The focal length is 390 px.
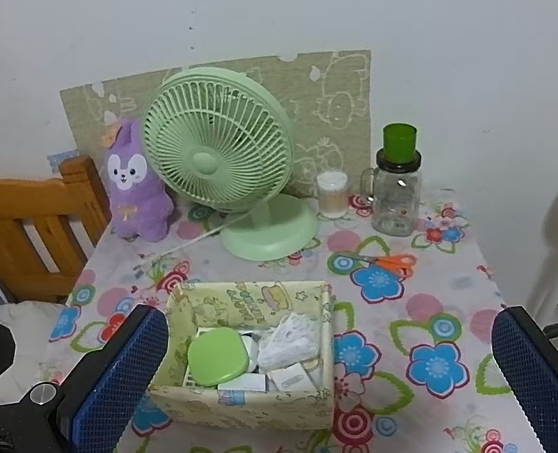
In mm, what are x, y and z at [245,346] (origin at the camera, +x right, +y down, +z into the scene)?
(-43, 147, 468)

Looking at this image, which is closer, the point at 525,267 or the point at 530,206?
the point at 530,206

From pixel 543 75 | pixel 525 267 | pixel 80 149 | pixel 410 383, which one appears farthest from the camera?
pixel 525 267

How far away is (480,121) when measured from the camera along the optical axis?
2.152 ft

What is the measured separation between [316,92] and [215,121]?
0.875 ft

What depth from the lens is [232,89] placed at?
438mm

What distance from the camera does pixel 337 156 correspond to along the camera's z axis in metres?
0.723

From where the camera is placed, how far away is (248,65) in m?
0.624

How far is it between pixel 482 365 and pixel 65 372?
1.913 feet

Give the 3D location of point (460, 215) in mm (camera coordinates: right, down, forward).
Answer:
(329, -17, 664)

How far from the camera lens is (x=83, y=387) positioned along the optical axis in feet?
0.237

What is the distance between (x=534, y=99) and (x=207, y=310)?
0.691 metres

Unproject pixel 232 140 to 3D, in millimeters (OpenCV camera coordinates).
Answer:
(-57, -103, 464)

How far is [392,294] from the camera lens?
1.809ft

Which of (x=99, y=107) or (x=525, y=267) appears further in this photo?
(x=525, y=267)

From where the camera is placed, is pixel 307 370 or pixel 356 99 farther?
pixel 356 99

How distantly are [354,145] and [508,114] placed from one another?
31.3 cm

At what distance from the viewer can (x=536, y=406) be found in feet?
0.237

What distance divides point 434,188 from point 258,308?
1.500 ft

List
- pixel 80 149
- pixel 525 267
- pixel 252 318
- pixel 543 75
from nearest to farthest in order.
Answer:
pixel 252 318 → pixel 543 75 → pixel 80 149 → pixel 525 267

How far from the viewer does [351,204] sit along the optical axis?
734mm

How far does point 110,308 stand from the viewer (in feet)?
1.964

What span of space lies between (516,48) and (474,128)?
0.582 ft
